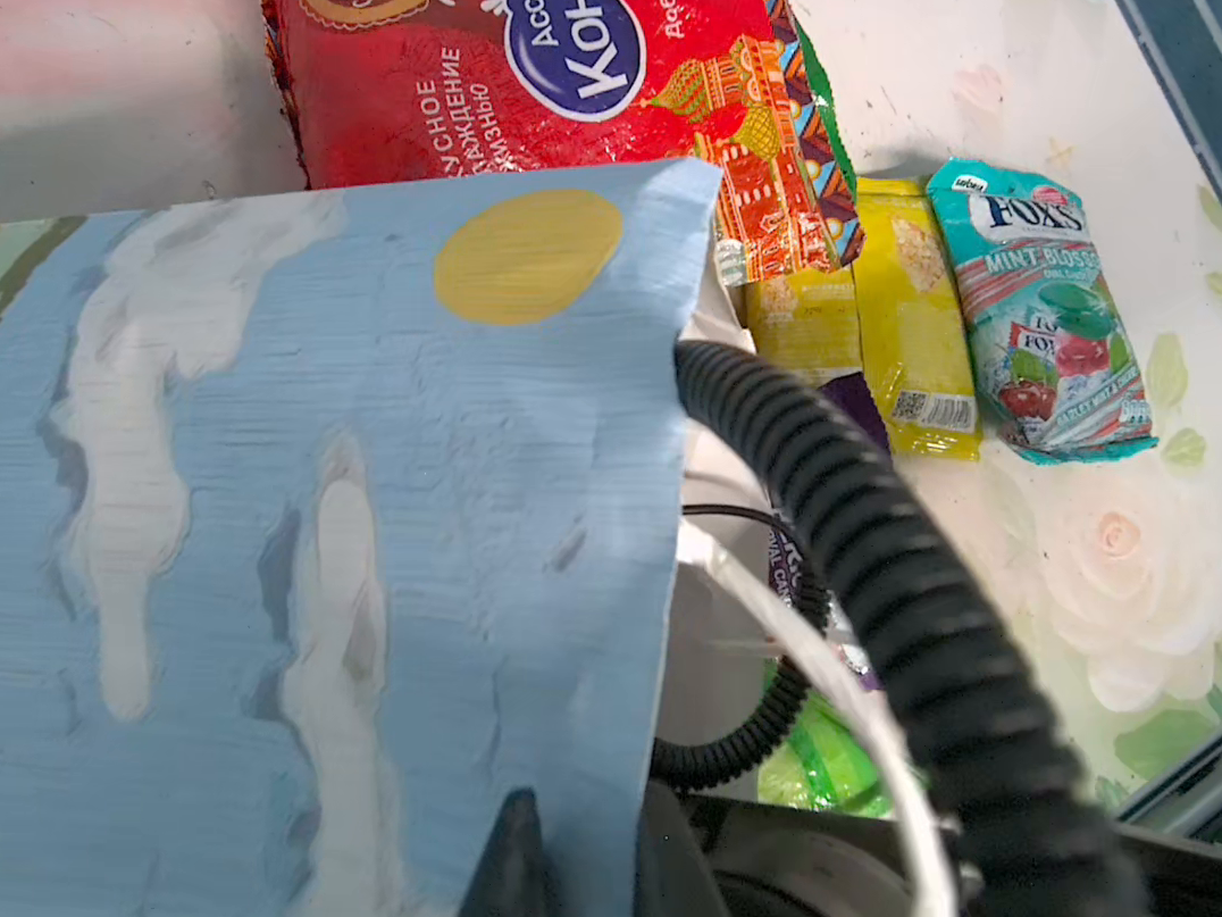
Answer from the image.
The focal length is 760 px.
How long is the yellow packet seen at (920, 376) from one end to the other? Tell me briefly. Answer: Around 140 millimeters long.
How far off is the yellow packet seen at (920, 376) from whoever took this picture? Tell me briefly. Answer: That's 381 millimeters.
